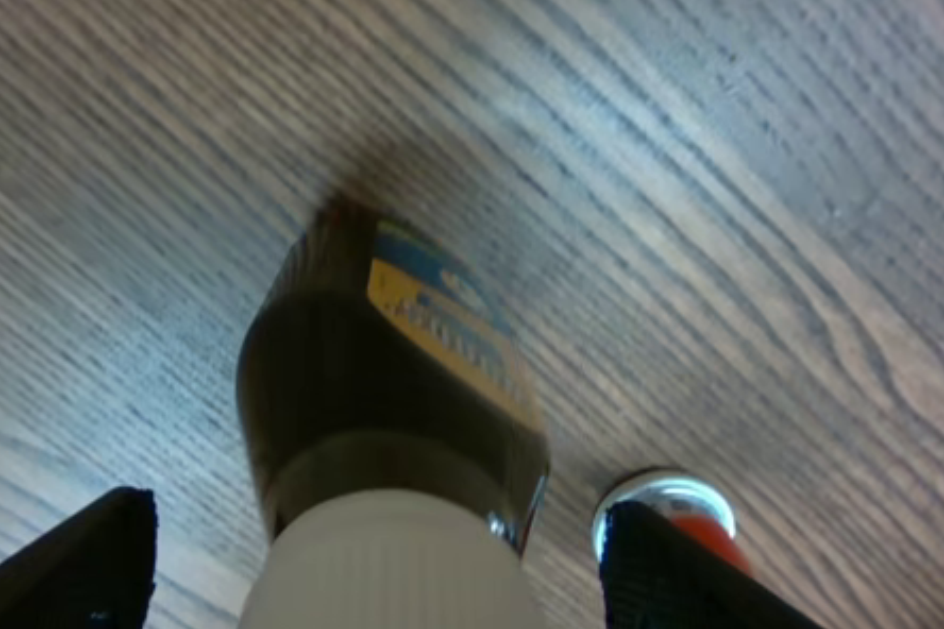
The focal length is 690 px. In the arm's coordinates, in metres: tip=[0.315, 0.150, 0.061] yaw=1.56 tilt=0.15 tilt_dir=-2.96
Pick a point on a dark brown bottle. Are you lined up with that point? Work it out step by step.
Dark brown bottle: at (385, 398)
Where the gripper would land: (382, 334)
Offset right in the picture ≈ 0.002 m
Offset up in the picture ≈ 0.023 m, ignoring height (the point only appears below the landing spot because of the viewpoint)
Picture right, in the arm's axes = (cos(yaw), sin(yaw)) = (cos(1.56), sin(1.56)) = (0.011, 1.000)
Picture up, in the arm's axes = (-sin(yaw), cos(yaw)) = (-1.000, 0.011)
Move = offset right × picture right + offset up × picture up = 0.002 × (0.011, 1.000) + 0.023 × (-1.000, 0.011) = (-0.023, 0.002) m
Goal = tip + move = (0.315, 0.150) + (-0.023, 0.002) = (0.292, 0.152) m
Distance to move = √((-0.023)² + 0.002²) = 0.023 m
Lined up (within 0.02 m)? 0.023 ≥ 0.02, so no
